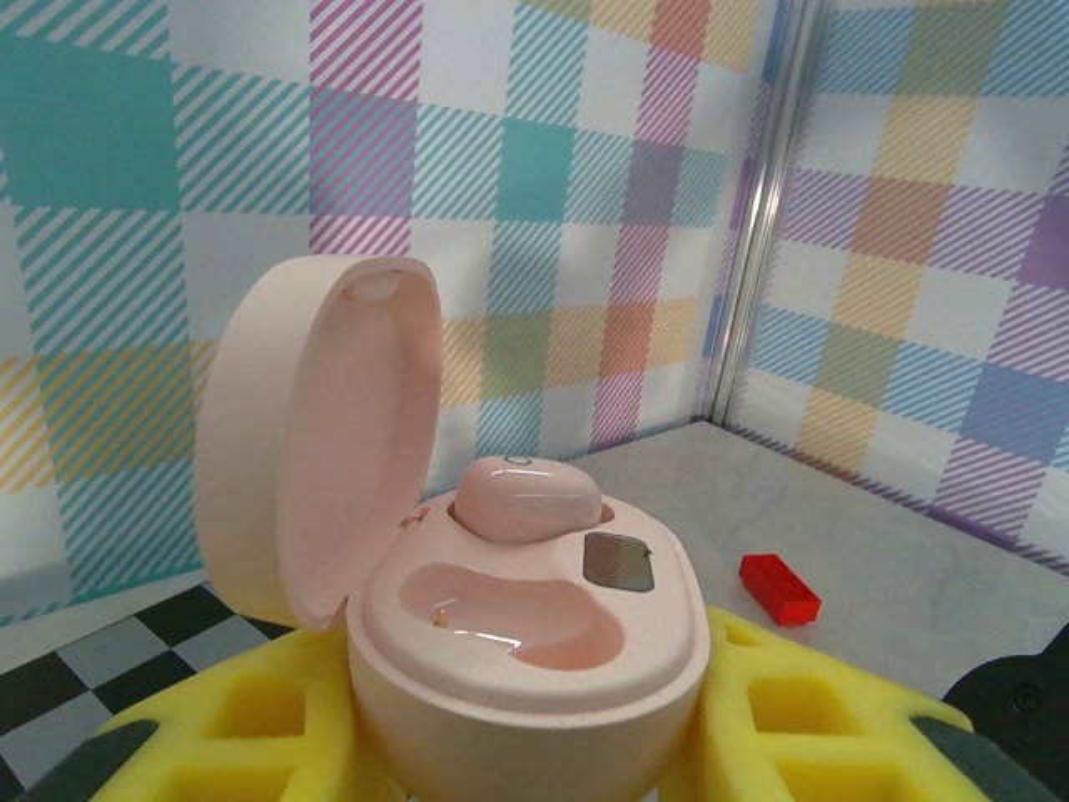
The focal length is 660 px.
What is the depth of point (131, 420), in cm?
44.2
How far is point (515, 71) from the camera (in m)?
0.555
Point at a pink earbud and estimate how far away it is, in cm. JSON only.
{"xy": [513, 500], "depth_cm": 8.6}
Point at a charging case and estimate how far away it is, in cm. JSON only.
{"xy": [531, 672], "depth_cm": 5.7}
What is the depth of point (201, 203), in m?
0.430
